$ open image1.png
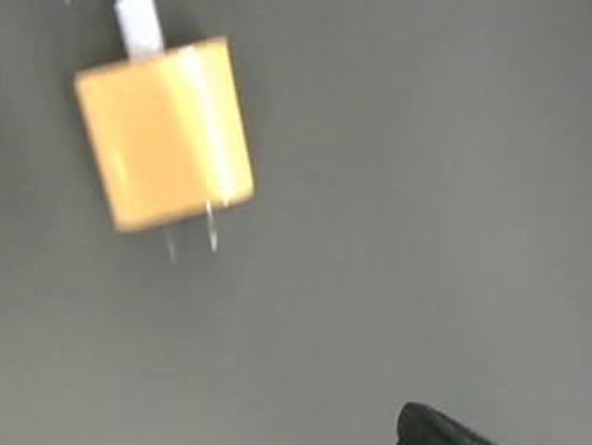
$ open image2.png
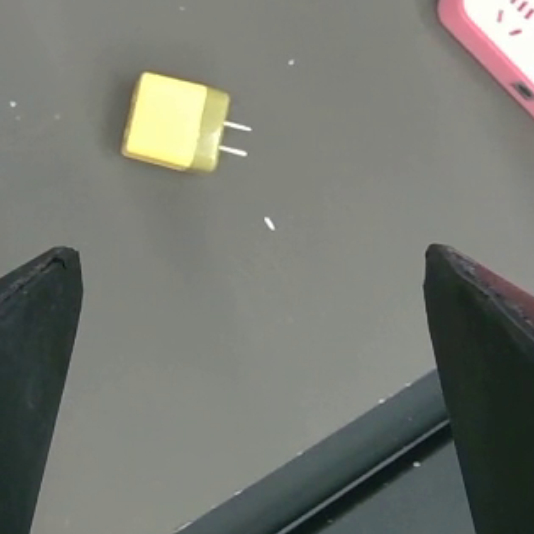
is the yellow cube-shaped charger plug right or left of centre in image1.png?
left
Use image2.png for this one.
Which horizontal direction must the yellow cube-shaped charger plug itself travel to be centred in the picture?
right
